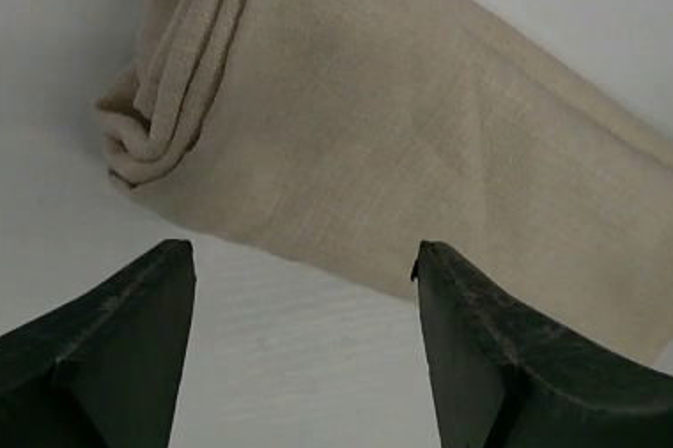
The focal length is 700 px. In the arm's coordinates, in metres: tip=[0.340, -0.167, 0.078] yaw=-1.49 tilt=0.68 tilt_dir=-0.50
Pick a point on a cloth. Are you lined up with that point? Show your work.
Cloth: at (317, 110)
Going straight down, the gripper lands at: (241, 185)
Gap right in the picture ≈ 0.022 m
Gap up in the picture ≈ 0.019 m
Picture right, in the arm's axes = (cos(yaw), sin(yaw)) = (cos(-1.49), sin(-1.49)) = (0.081, -0.997)
Picture up, in the arm's axes = (-sin(yaw), cos(yaw)) = (0.997, 0.081)
Move = gap right * picture right + gap up * picture up = 0.022 * (0.081, -0.997) + 0.019 * (0.997, 0.081) = (0.021, -0.020) m
Goal = tip + move = (0.340, -0.167) + (0.021, -0.020) = (0.361, -0.187) m
Distance to move = sqrt(0.021^2 + (-0.020)^2) = 0.029 m
Lined up (within 0.02 m)? 0.029 >= 0.02, so no
